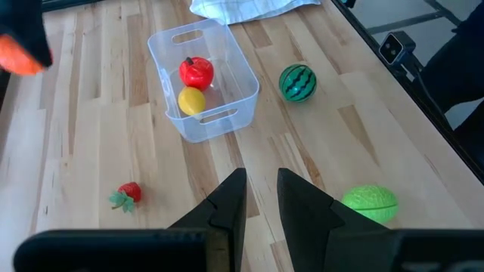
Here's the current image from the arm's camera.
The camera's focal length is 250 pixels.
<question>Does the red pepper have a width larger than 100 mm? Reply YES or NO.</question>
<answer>NO</answer>
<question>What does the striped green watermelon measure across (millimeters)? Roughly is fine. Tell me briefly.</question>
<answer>roughly 60 mm</answer>
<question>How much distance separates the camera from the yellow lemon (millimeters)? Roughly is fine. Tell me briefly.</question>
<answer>Its depth is about 389 mm.</answer>
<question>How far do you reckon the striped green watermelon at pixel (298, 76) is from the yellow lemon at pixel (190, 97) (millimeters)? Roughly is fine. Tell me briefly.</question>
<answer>Roughly 175 mm.</answer>
